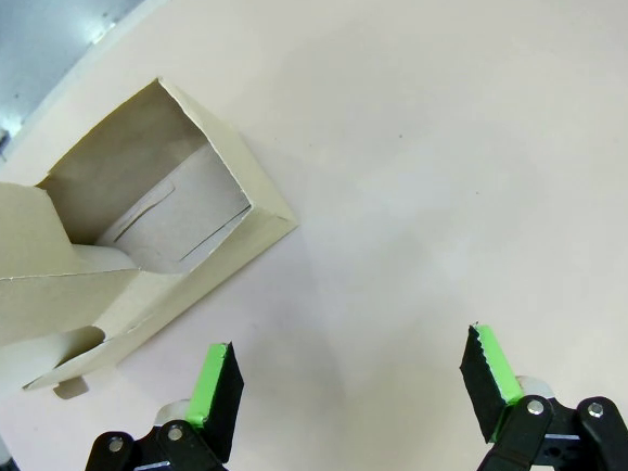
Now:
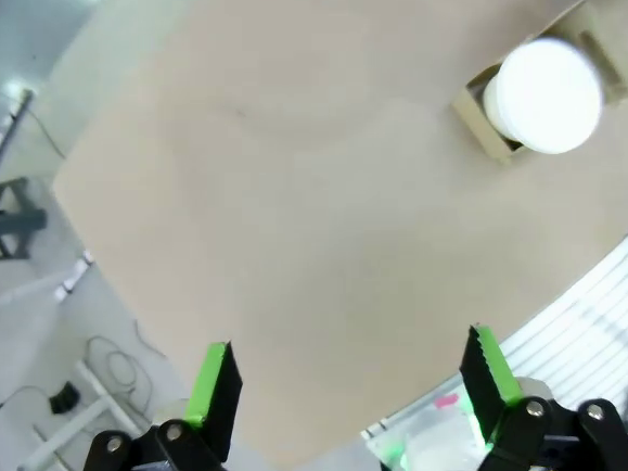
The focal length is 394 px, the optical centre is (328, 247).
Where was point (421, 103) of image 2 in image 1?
[521, 227]
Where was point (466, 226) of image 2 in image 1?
hidden
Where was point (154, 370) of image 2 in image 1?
hidden
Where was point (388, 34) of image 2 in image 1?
[467, 90]
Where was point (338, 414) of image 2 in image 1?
out of view
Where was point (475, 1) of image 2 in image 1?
[599, 54]
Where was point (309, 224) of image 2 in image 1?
[292, 436]
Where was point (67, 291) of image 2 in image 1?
hidden
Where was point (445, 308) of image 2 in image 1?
out of view
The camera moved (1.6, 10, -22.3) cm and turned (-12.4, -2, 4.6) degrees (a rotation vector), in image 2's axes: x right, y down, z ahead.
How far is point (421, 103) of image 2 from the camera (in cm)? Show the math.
In image 1: (521, 227)
Lens distortion: too large to triangulate
Estimated depth ≈ 43.8 cm
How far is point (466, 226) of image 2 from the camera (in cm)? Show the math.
In image 1: hidden, so can't triangulate
Estimated depth ≈ 45.3 cm
